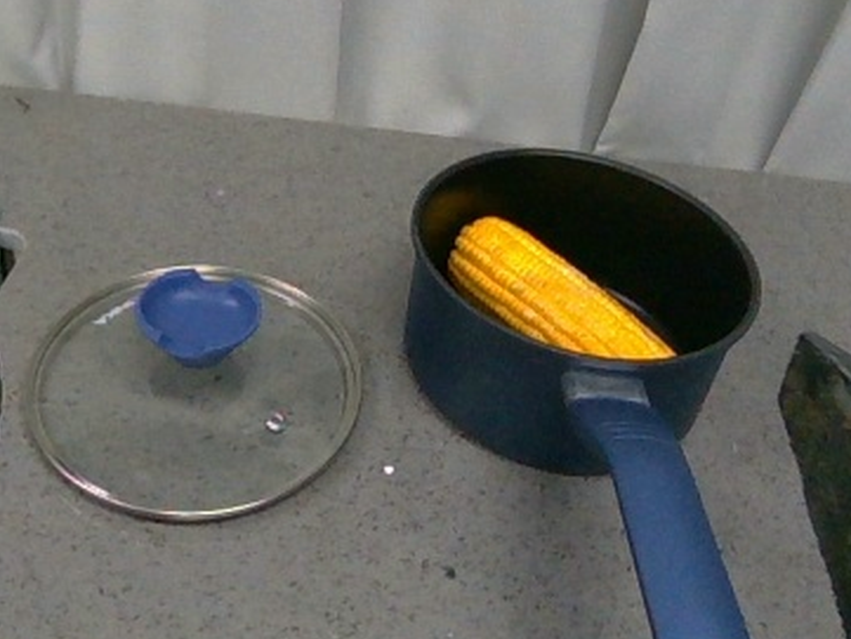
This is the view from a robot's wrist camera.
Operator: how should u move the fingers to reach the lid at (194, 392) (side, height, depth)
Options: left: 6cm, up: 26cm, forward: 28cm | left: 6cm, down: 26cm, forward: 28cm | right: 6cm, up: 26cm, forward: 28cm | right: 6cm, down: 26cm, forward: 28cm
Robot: left: 6cm, down: 26cm, forward: 28cm
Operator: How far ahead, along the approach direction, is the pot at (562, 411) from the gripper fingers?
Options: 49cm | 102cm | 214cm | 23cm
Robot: 23cm
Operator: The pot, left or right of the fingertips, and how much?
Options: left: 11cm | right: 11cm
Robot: right: 11cm
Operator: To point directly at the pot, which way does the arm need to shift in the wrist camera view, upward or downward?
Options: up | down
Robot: down
